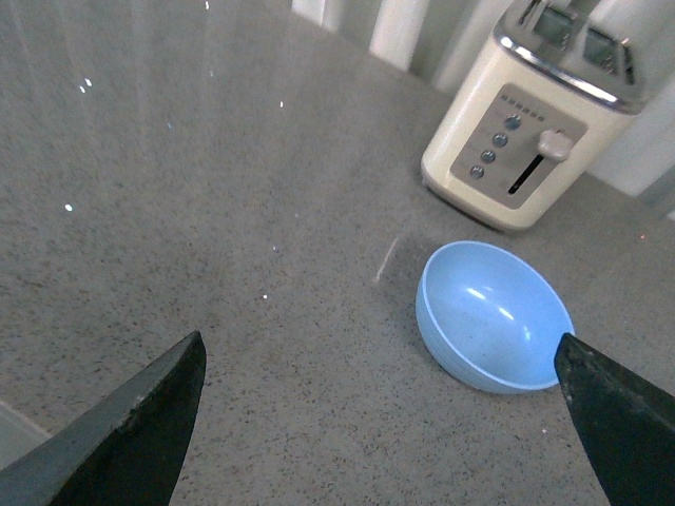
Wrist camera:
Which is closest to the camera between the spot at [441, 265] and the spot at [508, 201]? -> The spot at [441, 265]
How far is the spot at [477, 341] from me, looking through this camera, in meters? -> Approximately 0.372 metres
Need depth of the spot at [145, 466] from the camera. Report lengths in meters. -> Approximately 0.074 metres
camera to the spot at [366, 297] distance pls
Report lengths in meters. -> Approximately 0.370 metres
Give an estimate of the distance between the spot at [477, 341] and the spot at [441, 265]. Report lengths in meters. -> Approximately 0.076 metres
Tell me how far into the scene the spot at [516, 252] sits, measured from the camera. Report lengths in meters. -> Approximately 0.473 metres
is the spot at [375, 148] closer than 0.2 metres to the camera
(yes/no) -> No
